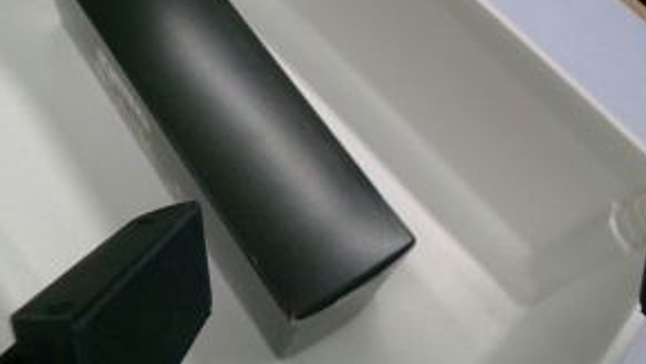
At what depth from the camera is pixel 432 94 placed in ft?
0.76

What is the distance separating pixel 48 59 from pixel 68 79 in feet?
0.04

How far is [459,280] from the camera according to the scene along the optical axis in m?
0.22

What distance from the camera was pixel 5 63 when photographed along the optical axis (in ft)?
0.73

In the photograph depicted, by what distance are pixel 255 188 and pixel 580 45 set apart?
29.5 cm

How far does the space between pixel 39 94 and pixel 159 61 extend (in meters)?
0.08

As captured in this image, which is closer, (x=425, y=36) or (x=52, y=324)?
(x=52, y=324)

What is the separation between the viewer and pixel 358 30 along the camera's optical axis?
0.25 m

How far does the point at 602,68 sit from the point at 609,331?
0.26 metres

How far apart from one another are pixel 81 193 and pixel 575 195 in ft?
0.66

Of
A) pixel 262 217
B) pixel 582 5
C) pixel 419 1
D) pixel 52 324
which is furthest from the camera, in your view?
pixel 582 5

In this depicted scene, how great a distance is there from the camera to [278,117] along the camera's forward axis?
0.554 feet

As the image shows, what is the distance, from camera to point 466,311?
211 millimetres

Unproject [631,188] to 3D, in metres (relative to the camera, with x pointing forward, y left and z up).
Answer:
(0.177, -0.120, -0.003)

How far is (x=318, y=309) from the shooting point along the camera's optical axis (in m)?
0.14

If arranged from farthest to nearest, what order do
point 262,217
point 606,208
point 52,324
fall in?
point 606,208
point 262,217
point 52,324

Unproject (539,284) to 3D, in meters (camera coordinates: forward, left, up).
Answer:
(0.218, -0.102, -0.048)

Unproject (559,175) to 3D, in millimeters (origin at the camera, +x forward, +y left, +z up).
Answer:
(198, -102, 3)

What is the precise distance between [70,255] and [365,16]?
165 millimetres

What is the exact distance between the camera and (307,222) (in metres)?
0.15

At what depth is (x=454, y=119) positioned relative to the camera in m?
0.23

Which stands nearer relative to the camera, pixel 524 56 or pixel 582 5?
pixel 524 56
